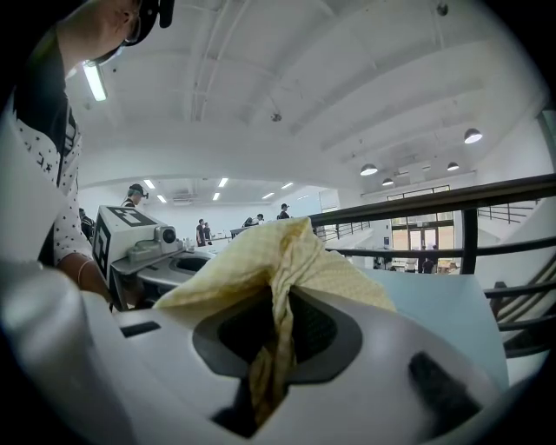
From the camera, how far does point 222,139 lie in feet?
8.936

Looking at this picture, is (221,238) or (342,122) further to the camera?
(221,238)

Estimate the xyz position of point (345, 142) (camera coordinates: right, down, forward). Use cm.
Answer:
(238.4, -301.9, 409.8)

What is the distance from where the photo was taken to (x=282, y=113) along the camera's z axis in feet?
9.718

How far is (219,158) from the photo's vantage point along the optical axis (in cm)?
271.3

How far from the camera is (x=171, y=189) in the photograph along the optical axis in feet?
17.472

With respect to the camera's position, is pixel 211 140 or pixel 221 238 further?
pixel 221 238

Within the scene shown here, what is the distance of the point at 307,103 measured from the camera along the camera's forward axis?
2675mm

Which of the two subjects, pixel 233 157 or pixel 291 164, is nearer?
pixel 233 157

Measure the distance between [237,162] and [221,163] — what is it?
395 millimetres

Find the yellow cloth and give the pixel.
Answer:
[279,279]

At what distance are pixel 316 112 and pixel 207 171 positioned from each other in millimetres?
3308

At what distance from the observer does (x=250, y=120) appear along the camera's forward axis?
2.899 m

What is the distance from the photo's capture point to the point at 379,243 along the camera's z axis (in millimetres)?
7220

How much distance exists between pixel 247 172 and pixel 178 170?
5.181 feet

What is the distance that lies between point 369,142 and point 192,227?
886.7cm

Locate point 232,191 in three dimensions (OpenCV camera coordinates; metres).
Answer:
(-2.441, -1.656, 6.374)

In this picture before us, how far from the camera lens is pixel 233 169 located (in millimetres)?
2924
